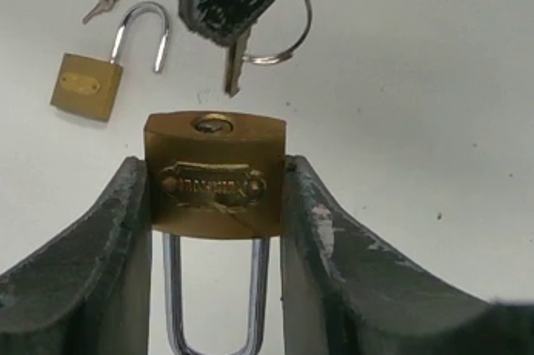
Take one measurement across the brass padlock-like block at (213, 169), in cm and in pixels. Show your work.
Actual span ≈ 2.7 cm
Edges: (210, 237), (216, 112)
Span in pixels = √((216 − 210)² + (237 − 112)²) = 125 px
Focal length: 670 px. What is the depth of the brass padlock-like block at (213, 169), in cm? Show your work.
Distance from the camera = focal length × actual span / span in pixels = 670 × 2.7 / 125 = 14.5 cm
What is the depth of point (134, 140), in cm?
56.5
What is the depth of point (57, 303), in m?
0.073
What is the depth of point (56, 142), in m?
0.616
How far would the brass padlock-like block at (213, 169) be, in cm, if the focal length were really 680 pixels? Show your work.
Distance from the camera = focal length × actual span / span in pixels = 680 × 2.7 / 125 = 14.7 cm
